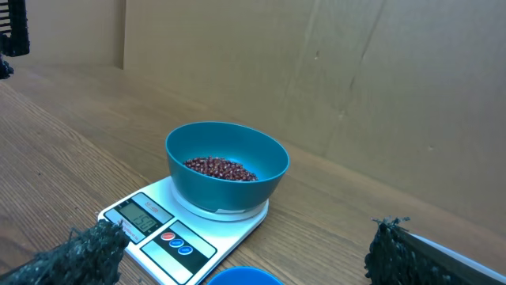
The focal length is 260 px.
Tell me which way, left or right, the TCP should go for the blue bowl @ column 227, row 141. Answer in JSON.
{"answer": "left"}

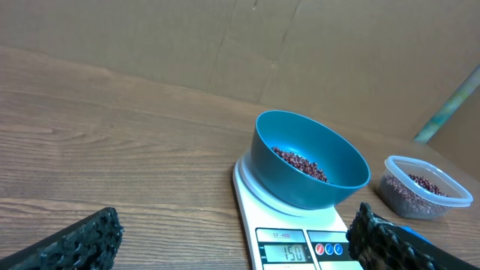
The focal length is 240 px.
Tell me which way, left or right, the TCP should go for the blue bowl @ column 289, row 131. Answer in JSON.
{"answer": "right"}

